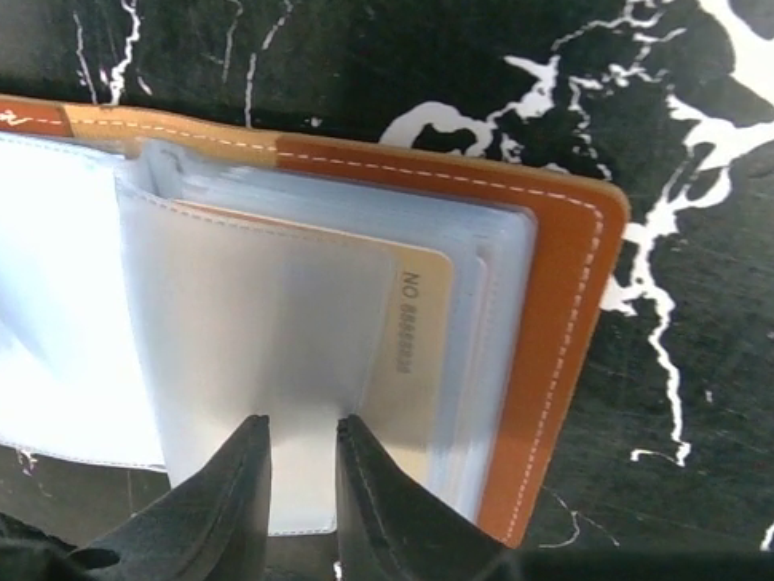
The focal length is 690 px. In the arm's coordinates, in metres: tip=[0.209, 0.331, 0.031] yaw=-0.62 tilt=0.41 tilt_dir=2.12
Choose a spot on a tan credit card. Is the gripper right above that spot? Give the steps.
Tan credit card: pixel (399, 407)
Where the gripper would land: (304, 420)
Error right in the picture ≈ 0.020 m
Error up in the picture ≈ 0.012 m
Picture right, in the arm's axes = (cos(yaw), sin(yaw)) = (cos(-0.62), sin(-0.62)) = (0.814, -0.581)
Picture up, in the arm's axes = (-sin(yaw), cos(yaw)) = (0.581, 0.814)
Move = error right · picture right + error up · picture up = 0.020 · (0.814, -0.581) + 0.012 · (0.581, 0.814) = (0.023, -0.002) m
Target = tip + move = (0.209, 0.331) + (0.023, -0.002) = (0.232, 0.329) m
Length of the move = √(0.023² + (-0.002)²) = 0.023 m
Lined up (within 0.02 m)? 0.023 ≥ 0.02, so no
